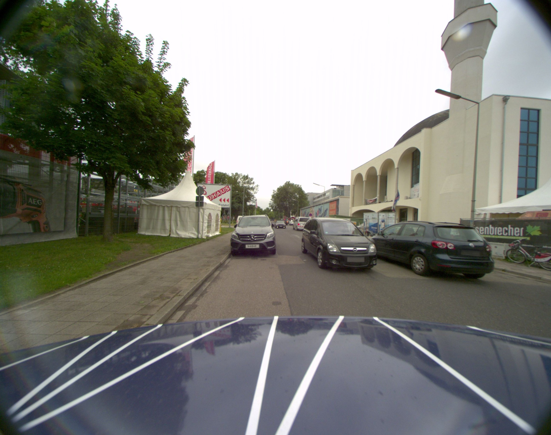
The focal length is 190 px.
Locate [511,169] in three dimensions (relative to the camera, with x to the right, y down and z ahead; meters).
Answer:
(18.32, -3.88, 15.06)

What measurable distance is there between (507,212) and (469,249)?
40.3ft

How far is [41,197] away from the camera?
7715 millimetres

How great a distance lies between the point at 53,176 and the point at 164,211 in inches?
191

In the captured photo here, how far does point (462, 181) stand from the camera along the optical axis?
16.9 meters

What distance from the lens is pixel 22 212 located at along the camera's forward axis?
7.12 meters

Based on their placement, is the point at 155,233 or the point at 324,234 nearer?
the point at 324,234

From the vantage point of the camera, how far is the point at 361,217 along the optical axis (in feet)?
124

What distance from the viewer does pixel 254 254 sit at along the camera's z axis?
9.15m

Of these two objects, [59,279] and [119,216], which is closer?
[59,279]

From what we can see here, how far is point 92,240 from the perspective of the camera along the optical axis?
9501 mm

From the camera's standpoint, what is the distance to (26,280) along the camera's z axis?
168 inches

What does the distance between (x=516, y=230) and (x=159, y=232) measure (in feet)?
61.5

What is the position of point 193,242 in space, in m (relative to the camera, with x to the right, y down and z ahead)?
(-4.79, 1.29, 11.15)

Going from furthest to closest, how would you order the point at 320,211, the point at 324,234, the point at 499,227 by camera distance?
the point at 320,211
the point at 499,227
the point at 324,234

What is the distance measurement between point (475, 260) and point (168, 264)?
8.50m

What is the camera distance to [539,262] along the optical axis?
7571mm

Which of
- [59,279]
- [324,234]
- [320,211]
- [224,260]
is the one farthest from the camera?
[320,211]

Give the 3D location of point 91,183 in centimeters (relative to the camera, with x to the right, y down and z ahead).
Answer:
(-1057, -205, 1108)

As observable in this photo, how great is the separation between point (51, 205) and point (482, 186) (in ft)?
88.1

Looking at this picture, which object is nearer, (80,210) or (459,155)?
(80,210)

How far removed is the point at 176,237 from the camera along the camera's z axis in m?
12.0

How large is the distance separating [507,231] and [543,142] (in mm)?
13385
